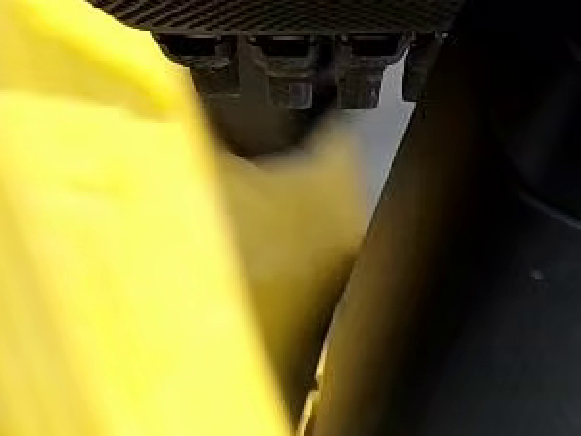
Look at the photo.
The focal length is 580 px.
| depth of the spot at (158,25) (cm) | 9.0 |
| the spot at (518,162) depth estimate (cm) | 4.8 |
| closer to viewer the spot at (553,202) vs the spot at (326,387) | spot at (553,202) |
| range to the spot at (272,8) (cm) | 7.7 |
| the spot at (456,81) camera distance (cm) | 5.3 |
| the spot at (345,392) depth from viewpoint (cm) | 7.6 |
